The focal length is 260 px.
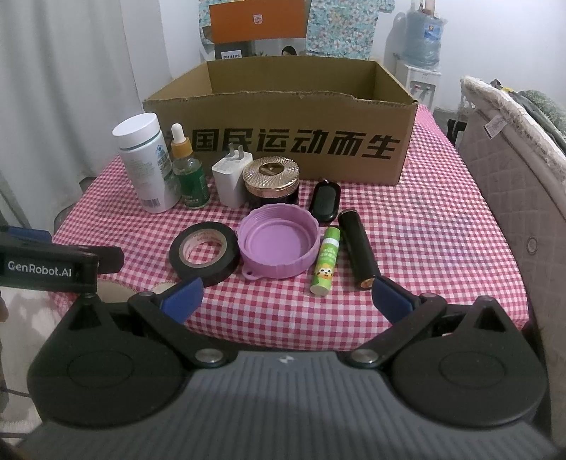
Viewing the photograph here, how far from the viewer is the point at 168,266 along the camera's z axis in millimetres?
220

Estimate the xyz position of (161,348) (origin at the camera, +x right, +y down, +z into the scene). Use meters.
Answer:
(-0.032, 0.032, 0.055)

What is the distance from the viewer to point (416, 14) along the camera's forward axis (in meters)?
1.176

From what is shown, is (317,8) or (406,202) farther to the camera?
(317,8)

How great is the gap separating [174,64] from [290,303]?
1.643m

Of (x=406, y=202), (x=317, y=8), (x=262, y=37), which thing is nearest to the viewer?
(x=406, y=202)

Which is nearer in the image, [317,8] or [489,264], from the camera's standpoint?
[489,264]

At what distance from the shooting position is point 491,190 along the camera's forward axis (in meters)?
0.574

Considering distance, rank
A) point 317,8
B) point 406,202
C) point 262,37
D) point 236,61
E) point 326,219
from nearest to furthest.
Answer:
point 326,219
point 406,202
point 236,61
point 262,37
point 317,8

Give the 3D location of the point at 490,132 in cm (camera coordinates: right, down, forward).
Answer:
(52.4, -22.2, 51.1)

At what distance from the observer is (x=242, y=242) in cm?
21.8

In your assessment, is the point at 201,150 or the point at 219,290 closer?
the point at 219,290

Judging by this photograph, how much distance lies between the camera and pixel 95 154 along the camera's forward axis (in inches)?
43.26

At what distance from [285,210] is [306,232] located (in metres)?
0.029

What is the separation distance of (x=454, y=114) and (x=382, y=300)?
2.176 metres

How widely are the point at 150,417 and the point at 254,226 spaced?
0.205m

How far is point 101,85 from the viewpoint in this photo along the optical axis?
1.006 meters

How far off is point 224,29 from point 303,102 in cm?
110.3

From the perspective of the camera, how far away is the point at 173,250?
0.217 meters

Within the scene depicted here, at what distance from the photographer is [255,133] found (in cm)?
27.6

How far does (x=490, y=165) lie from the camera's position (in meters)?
0.568

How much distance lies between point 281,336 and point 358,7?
1.984 meters

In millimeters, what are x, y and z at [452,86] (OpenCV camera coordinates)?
(1268, -1022, 1571)
